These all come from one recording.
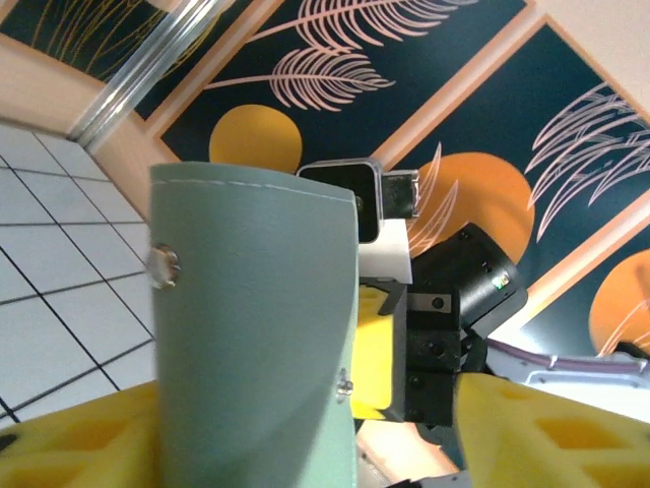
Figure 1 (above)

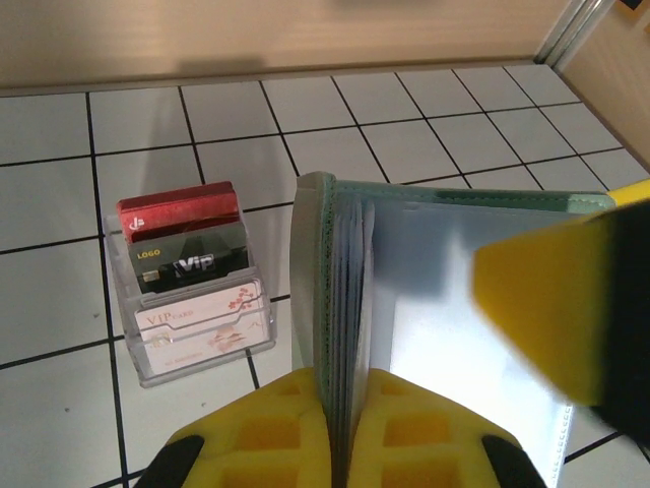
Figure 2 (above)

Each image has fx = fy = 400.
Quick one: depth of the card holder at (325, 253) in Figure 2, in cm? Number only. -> 7.9
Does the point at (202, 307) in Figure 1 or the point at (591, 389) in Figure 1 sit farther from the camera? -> point at (591, 389) in Figure 1
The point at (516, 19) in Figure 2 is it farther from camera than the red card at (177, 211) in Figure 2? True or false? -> true
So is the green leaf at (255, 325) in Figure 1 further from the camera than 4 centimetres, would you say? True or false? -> true
